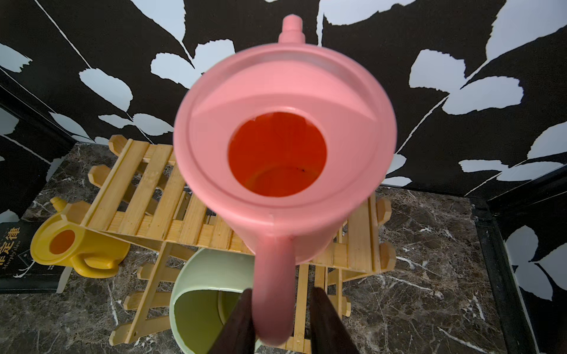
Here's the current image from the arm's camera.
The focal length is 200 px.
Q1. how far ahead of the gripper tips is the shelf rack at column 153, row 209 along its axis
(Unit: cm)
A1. Approx. 11.4 cm.

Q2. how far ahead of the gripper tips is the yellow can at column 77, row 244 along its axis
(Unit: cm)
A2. Approx. 20.1 cm.

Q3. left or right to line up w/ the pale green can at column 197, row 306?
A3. Left.

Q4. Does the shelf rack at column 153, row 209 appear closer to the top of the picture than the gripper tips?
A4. Yes.

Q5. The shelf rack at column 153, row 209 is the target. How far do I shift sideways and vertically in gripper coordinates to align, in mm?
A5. 137 mm to the left, then 31 mm down.

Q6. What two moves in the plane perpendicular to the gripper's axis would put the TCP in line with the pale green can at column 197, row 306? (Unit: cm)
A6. 9.9 cm to the left, then 13.7 cm down.

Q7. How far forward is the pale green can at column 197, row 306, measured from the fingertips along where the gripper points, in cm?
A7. Approx. 8.3 cm.

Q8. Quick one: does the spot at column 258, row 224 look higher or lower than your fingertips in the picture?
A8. Higher.

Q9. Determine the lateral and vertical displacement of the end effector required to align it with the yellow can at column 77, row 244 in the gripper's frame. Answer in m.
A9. 0.361 m to the left, then 0.160 m down.

